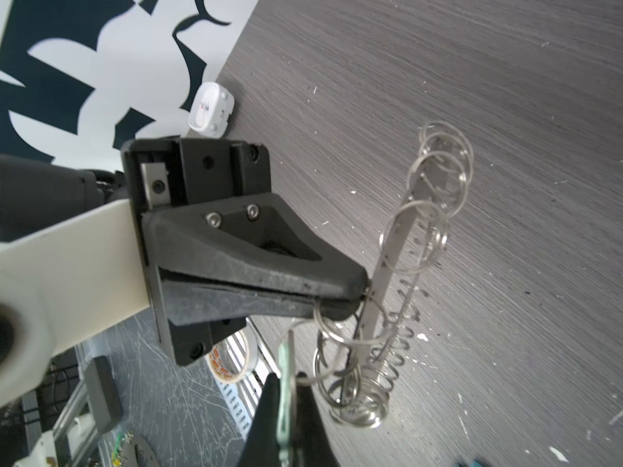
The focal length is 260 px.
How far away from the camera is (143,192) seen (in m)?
0.108

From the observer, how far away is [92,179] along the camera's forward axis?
14.5 cm

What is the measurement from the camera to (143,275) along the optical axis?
11.7 centimetres

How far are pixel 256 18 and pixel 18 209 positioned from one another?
0.550m

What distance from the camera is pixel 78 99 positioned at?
46.5 centimetres

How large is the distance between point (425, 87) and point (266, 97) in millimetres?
266

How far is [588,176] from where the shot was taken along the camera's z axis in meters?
0.278

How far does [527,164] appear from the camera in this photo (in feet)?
0.978

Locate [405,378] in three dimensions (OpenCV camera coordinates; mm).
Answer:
(110, 163, 324)

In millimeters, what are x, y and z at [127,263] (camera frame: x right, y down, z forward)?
(-83, 13, 110)

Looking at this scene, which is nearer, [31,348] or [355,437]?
[31,348]

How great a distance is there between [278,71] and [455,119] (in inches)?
12.05

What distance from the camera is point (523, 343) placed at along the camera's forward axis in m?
0.283

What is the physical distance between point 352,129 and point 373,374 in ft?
1.169

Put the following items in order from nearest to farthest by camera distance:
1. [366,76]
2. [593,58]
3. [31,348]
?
[31,348] < [593,58] < [366,76]

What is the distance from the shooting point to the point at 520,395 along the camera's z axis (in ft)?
0.914

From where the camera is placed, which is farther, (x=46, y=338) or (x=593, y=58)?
(x=593, y=58)
